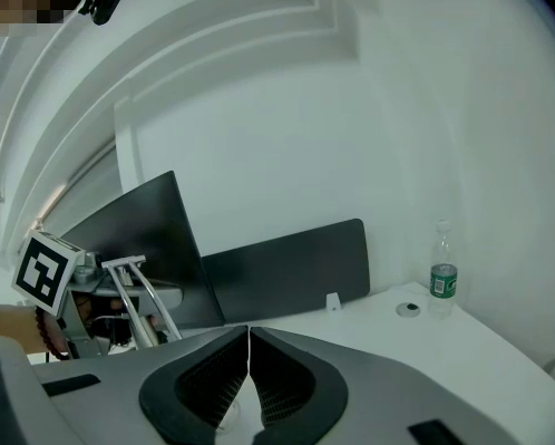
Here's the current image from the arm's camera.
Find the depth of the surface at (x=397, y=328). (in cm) 32.0 cm
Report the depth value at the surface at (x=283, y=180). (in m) 0.498 m
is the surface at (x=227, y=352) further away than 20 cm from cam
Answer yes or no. no
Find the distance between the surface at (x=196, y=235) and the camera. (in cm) 50.7 cm
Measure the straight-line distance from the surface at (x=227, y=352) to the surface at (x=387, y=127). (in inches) 27.0 in
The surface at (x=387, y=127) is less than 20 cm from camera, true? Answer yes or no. no
